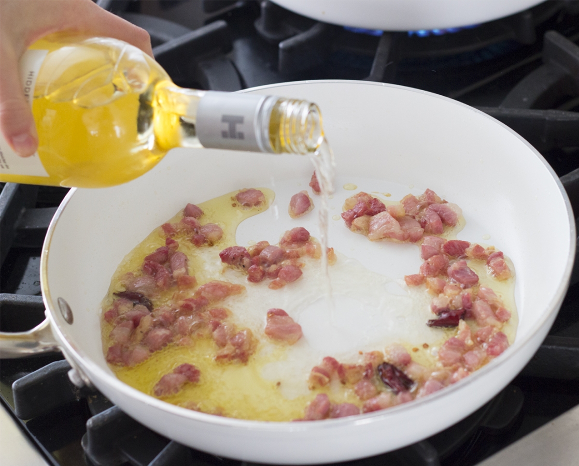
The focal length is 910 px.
Is the bottle neck seen at (234, 121) more than 40 millimetres in width? Answer yes or no.
Answer: No.
please estimate depth for the bottle neck seen at (234, 121)
Answer in a sentence.
Answer: I'd estimate 405 millimetres.
The stream of pouring liquid seen at (325, 189) is how far from the bacon piece seen at (217, 290)? Tell me briefly.
Answer: Roughly 84 millimetres in a straight line.
Looking at this picture, how long is the bottle neck seen at (234, 121)? Tell me briefly.
Answer: Probably 78 millimetres.
How long is the bacon piece seen at (217, 290) in actual size? Tell me briefly.
Answer: 29 millimetres.
